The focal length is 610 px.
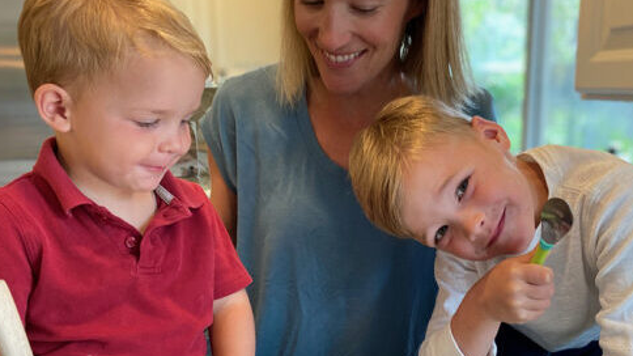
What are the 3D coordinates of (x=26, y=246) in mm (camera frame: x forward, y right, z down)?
(640, -293, 70)

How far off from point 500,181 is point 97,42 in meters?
0.47

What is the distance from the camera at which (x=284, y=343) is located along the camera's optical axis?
102 centimetres

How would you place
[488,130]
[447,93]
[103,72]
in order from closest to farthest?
[103,72] < [488,130] < [447,93]

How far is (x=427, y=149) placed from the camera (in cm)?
73

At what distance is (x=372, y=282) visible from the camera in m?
0.99

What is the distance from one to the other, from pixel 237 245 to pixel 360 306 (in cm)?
23

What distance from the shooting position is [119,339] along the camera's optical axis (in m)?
0.67

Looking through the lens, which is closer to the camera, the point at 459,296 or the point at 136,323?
the point at 136,323

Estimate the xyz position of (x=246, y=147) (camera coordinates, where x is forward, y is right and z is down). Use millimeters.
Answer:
(1026, -114, -50)

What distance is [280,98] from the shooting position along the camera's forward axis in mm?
1022

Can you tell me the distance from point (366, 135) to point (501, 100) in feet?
6.38

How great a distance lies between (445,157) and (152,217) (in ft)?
1.15

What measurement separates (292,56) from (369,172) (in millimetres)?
348

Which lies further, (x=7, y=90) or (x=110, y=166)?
(x=7, y=90)

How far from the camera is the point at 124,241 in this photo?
0.68 meters

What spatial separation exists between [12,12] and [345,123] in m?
1.41

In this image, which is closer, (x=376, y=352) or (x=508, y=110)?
(x=376, y=352)

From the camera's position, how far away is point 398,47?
3.23 ft

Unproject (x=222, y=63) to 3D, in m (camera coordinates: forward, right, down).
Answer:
(1.80, -0.27, -0.33)

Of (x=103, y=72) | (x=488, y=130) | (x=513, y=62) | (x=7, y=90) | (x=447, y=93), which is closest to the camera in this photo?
(x=103, y=72)

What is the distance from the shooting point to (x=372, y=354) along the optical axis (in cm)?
100

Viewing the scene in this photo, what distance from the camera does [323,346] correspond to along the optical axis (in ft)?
3.30
